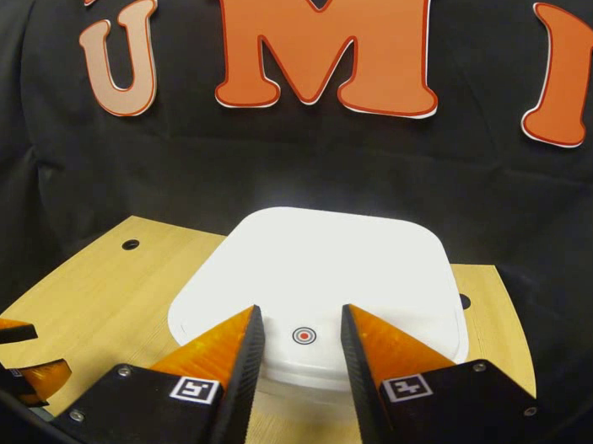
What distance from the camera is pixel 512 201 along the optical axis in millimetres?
379

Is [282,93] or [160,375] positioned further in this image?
[282,93]

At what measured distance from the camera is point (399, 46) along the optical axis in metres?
0.266

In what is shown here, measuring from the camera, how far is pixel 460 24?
21.3 cm

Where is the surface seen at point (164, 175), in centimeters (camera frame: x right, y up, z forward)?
(-32.1, 12.1, 58.6)

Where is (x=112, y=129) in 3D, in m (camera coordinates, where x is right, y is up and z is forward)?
(-0.464, 0.250, 0.520)

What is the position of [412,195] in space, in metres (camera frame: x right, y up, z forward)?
(0.203, 0.051, 0.440)

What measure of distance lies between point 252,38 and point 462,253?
24.08 inches

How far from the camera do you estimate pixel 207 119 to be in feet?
1.440

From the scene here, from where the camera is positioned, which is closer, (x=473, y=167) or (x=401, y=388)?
(x=401, y=388)

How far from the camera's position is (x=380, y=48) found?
276 millimetres

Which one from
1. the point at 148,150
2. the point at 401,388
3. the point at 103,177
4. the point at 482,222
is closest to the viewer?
the point at 401,388

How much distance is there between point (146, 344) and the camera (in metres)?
0.382

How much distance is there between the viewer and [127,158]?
1.896ft

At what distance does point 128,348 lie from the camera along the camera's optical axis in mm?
365

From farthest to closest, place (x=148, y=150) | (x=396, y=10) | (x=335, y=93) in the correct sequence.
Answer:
1. (x=148, y=150)
2. (x=335, y=93)
3. (x=396, y=10)

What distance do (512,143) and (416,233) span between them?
274 millimetres

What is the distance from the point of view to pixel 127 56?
1.181 ft

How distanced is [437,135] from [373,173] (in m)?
0.131

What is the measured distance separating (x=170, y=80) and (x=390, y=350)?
53.6 centimetres

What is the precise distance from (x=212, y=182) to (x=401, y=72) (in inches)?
17.36

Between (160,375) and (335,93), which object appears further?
(335,93)

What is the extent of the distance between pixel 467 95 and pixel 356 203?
29.2 cm
